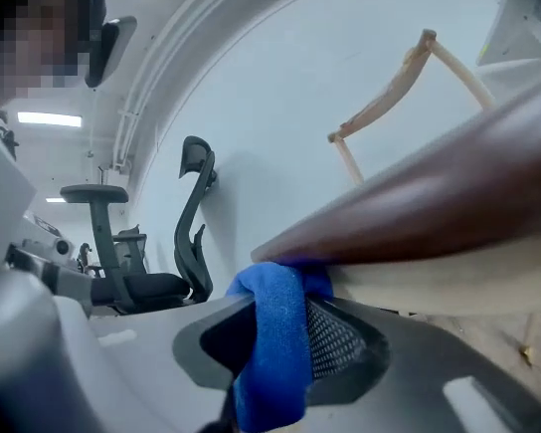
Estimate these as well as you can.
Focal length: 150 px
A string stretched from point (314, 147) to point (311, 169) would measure 9.4 cm.
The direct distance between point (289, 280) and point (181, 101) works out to 220.0 cm.
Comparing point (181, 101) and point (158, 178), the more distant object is point (158, 178).
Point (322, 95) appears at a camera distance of 53.5 cm.
